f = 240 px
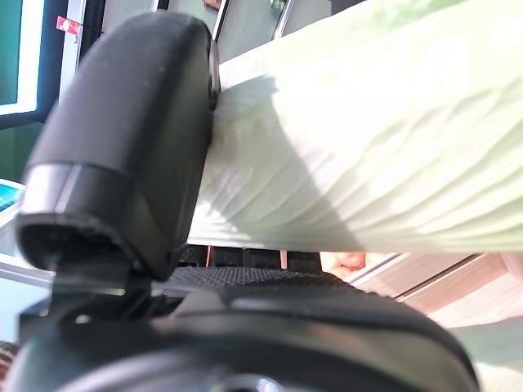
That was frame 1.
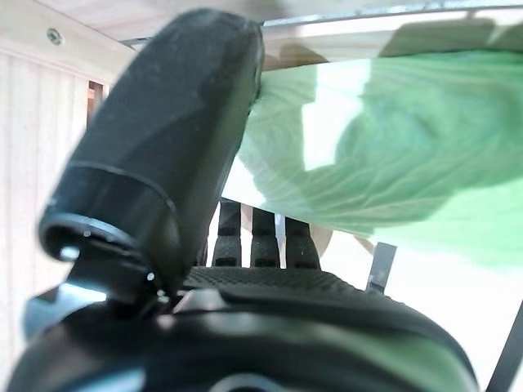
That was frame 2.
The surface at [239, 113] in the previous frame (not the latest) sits 9 centimeters from the camera.
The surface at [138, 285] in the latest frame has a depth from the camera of 5 centimeters.
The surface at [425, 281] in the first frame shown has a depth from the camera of 37 centimeters.
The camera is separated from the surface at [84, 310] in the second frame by 5 centimeters.
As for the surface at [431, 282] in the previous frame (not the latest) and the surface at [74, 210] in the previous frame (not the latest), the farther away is the surface at [431, 282] in the previous frame (not the latest).
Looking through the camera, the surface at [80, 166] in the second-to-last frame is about 5 centimeters away.
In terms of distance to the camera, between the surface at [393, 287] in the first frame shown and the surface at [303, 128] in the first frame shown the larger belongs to the surface at [393, 287] in the first frame shown.
